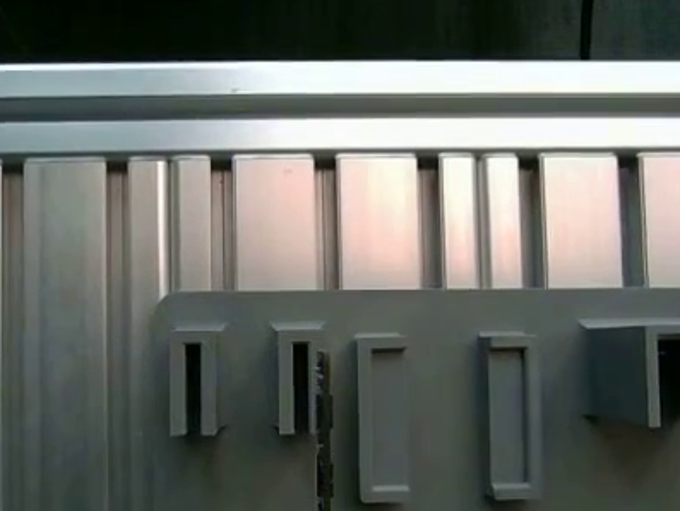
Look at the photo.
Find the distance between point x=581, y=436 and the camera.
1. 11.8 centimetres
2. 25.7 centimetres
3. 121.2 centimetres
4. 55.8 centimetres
2
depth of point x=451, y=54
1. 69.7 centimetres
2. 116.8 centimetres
2
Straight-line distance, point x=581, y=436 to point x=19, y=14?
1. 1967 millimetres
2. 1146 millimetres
2
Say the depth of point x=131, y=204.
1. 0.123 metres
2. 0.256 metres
2
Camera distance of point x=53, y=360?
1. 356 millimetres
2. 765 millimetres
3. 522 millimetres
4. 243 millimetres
4
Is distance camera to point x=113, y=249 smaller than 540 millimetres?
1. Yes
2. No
1
